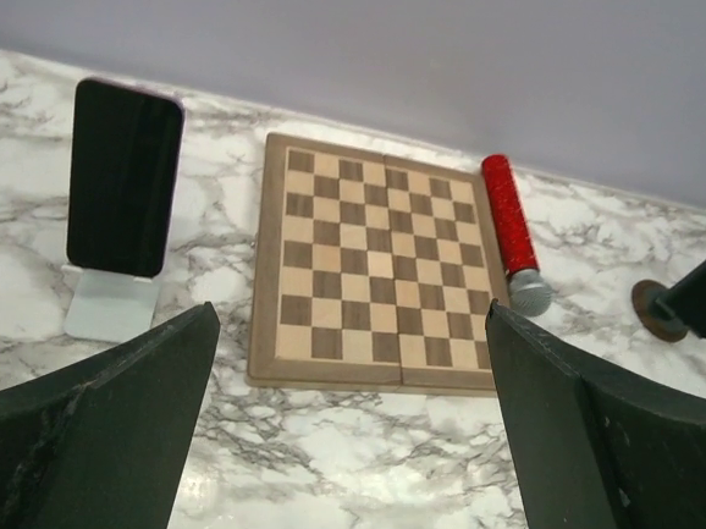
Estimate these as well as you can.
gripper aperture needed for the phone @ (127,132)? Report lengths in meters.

0.071

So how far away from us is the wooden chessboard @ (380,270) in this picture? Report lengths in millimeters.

511

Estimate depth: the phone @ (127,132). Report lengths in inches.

13.4

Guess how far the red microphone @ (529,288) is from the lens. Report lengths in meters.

0.545

